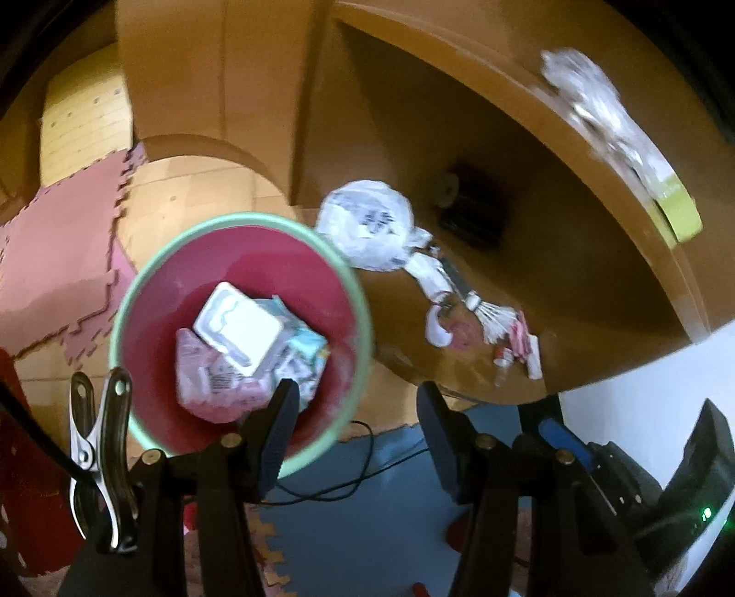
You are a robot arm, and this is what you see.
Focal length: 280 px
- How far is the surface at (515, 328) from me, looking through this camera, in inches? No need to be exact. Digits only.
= 15
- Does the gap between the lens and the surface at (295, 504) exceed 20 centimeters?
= Yes.
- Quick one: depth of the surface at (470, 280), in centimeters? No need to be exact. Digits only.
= 45
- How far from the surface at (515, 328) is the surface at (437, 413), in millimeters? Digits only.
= 370
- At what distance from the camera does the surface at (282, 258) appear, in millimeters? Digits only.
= 283
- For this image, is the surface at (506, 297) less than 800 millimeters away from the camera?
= Yes.
